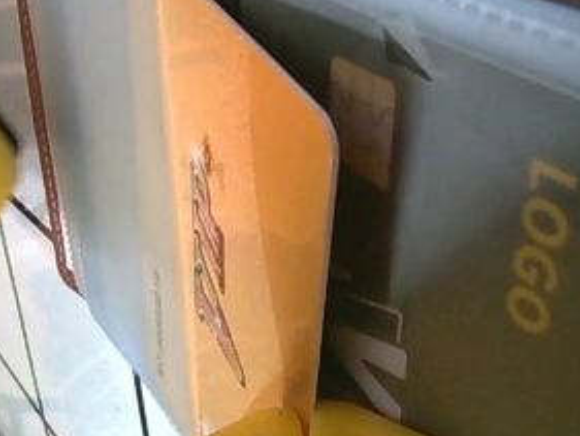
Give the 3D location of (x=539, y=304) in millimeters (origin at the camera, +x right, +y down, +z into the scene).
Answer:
(20, 7, 66)

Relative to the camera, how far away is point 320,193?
0.244ft

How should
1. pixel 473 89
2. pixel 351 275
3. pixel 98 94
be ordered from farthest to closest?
pixel 98 94 > pixel 351 275 > pixel 473 89

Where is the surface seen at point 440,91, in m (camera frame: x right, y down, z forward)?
(0.013, -0.011, 0.067)

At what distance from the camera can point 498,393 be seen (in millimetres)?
73

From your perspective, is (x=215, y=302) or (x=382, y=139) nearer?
(x=382, y=139)

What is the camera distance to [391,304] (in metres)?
0.081

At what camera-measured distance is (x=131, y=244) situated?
131mm

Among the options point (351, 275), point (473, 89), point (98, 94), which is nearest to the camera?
point (473, 89)

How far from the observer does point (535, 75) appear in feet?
0.195

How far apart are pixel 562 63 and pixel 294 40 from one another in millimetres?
31

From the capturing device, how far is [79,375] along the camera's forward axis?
0.243 metres

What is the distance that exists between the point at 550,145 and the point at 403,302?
0.025 m

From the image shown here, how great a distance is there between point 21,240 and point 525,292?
0.214 meters

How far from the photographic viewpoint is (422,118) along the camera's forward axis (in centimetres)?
7.0

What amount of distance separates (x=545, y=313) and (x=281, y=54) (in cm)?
3.7

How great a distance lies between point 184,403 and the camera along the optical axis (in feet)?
0.414

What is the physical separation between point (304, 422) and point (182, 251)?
0.031 metres

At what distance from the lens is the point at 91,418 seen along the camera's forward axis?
248 millimetres

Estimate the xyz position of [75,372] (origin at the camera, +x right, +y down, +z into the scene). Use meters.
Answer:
(-0.064, 0.046, 0.248)

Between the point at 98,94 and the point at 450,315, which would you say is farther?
the point at 98,94

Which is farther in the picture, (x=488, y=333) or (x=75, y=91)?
(x=75, y=91)

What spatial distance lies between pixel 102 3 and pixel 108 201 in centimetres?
3.6
